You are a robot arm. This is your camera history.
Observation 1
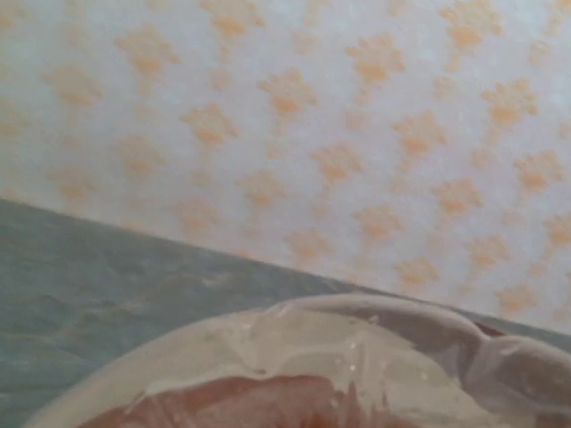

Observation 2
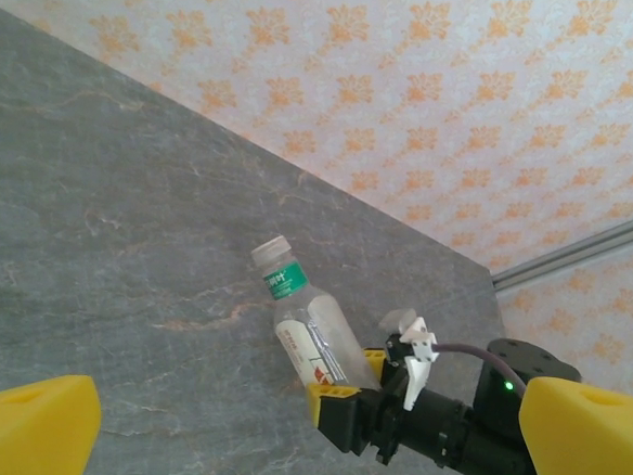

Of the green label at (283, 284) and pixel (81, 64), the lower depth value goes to the green label at (283, 284).
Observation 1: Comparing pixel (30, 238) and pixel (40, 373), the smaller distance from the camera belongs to pixel (40, 373).
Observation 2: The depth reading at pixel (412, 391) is 378 millimetres.
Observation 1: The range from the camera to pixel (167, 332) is 588 millimetres.
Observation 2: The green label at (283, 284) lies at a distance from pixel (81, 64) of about 366 millimetres.
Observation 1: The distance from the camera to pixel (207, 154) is 629 millimetres.
